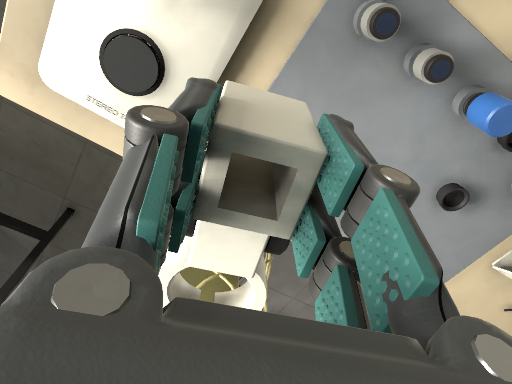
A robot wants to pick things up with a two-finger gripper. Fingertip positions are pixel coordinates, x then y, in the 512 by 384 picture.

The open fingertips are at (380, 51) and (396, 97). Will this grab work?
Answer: No

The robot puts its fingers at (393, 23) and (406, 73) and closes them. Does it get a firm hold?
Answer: No

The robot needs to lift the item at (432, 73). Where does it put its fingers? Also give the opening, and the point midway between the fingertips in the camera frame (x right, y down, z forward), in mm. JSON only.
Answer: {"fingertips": [[409, 86], [441, 36]], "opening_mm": 54, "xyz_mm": [180, -139, 345]}

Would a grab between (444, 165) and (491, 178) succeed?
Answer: No

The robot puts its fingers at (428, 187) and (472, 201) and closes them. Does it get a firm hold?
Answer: Yes

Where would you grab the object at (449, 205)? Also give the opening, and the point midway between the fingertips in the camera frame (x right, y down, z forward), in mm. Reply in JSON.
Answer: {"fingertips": [[431, 207], [470, 181]], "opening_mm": 60, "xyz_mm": [272, 4, 452]}

